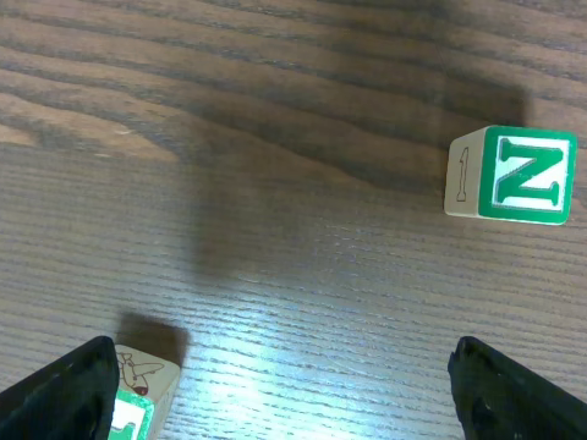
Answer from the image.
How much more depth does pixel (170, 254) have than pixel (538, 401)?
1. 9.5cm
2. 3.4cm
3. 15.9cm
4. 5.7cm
1. 9.5cm
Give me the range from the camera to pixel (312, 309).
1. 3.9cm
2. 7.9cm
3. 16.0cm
3. 16.0cm
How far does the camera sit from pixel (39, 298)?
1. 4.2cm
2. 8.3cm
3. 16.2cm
3. 16.2cm
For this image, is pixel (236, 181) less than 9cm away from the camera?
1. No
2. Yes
1. No
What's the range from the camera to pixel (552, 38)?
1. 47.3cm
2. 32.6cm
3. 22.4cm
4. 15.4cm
4. 15.4cm
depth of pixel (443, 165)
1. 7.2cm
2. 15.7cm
2. 15.7cm
